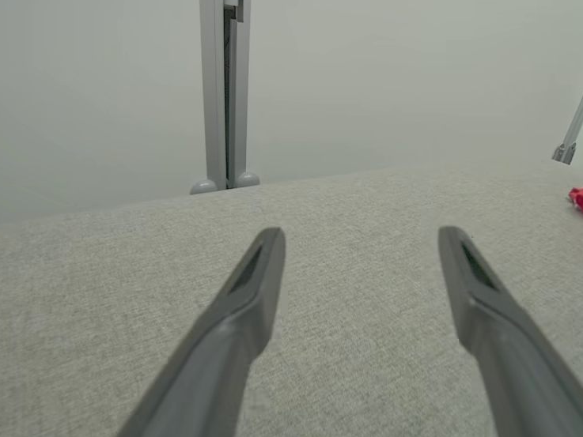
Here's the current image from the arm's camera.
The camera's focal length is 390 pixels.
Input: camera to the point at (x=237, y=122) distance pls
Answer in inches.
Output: 24.0 in.
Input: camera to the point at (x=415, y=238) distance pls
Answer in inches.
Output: 10.9 in.
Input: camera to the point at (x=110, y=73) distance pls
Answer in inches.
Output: 19.4 in.
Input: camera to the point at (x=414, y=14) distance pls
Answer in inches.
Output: 24.6 in.
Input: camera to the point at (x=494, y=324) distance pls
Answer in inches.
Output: 2.7 in.
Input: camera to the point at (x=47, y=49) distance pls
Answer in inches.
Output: 17.8 in.
